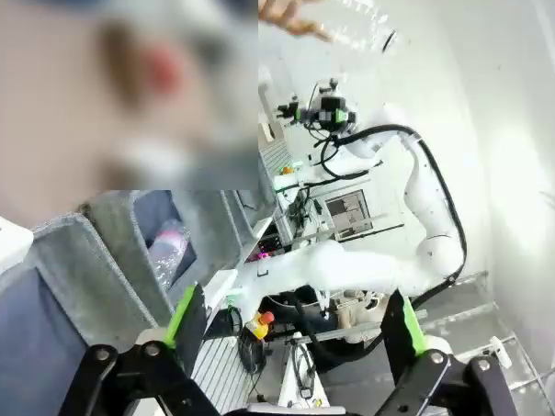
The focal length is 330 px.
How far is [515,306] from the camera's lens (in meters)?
2.482

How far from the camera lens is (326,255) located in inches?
33.29

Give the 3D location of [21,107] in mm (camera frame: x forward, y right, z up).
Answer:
(345, -346, 141)

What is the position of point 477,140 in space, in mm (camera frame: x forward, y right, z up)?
(2738, 1896, 645)

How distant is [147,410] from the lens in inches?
11.42

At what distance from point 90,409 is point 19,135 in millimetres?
422

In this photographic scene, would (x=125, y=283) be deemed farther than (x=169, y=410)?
Yes

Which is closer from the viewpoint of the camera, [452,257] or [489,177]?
[452,257]

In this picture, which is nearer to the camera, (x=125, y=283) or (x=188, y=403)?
(x=188, y=403)

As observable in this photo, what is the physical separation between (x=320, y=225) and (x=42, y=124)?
2.131m

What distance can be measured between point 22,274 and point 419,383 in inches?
14.35

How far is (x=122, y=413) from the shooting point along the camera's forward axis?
88 mm

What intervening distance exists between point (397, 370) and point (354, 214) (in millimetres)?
2405

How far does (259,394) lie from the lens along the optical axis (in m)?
0.929

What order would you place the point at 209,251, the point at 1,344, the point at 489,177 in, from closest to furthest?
the point at 1,344, the point at 209,251, the point at 489,177

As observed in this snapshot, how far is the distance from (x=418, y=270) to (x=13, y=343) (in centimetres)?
82.4

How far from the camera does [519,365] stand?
6.758 feet

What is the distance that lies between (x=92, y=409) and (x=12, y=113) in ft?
1.440

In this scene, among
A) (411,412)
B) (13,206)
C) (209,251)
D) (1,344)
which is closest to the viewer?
(411,412)

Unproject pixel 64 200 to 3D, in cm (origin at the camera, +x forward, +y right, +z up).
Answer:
(38.6, -28.5, 1.2)

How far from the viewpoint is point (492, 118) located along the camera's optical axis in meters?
2.414

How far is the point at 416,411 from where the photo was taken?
7.0 cm

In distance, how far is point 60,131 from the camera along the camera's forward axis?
0.404m
